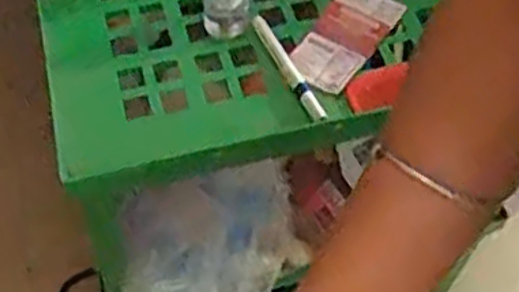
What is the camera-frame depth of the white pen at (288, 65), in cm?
78.3
